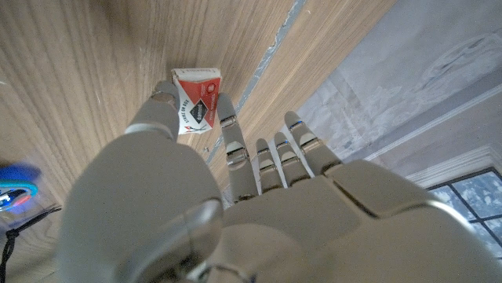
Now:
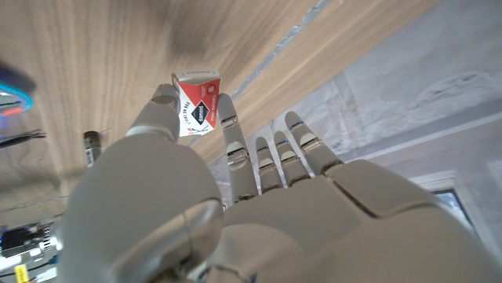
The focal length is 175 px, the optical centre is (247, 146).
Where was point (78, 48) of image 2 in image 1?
[68, 129]
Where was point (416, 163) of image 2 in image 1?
[440, 146]
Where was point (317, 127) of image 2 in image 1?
[322, 130]
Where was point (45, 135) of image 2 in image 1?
[61, 207]
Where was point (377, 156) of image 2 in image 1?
[393, 147]
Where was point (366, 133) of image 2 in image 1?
[376, 125]
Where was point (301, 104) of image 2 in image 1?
[302, 110]
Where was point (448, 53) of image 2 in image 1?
[444, 24]
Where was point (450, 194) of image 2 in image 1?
[491, 173]
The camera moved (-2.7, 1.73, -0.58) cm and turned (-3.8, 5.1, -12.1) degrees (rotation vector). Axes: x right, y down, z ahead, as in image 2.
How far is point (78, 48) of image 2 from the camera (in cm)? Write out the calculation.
Match in image 1: (68, 129)
Lens distortion: small, but non-square pixels can throw off triangulation
Depth ≈ 15.4 cm
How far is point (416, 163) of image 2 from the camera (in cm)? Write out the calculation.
Match in image 1: (440, 146)
Lens distortion: small
Corrected for the turn = (440, 146) rotated by (3.8, -5.1, 12.1) degrees = (405, 170)
Parallax in x = 405 - 416 = -11 px
Pixels from centre = 405 - 247 = 158 px
Depth = (focal length × move right - pixels from centre × move ahead) / parallax = (175 × (-2.7) - 158 × (-0.58)) / (-11) = (-472.5 - (-91.64)) / (-11) = -380.86 / (-11) = 34.6 cm
